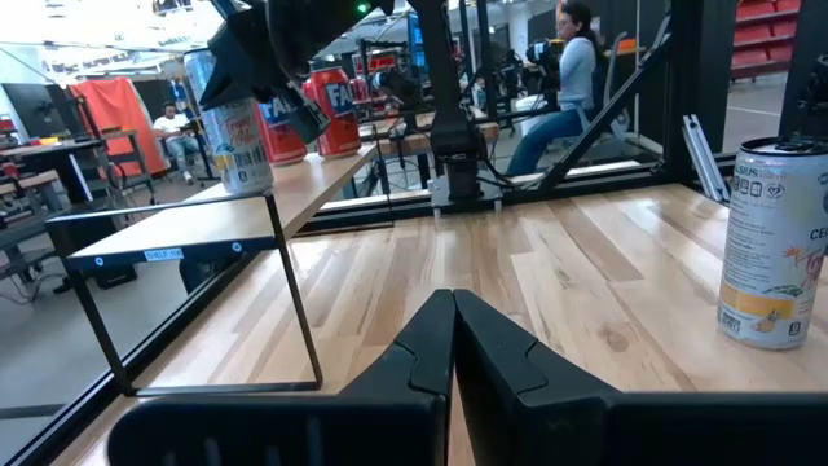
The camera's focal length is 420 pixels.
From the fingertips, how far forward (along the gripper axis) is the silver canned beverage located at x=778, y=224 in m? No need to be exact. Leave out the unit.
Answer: 0.18
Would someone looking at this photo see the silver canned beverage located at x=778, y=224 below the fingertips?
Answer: no
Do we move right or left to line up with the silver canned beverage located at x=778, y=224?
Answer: right
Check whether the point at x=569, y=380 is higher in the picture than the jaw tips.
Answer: no
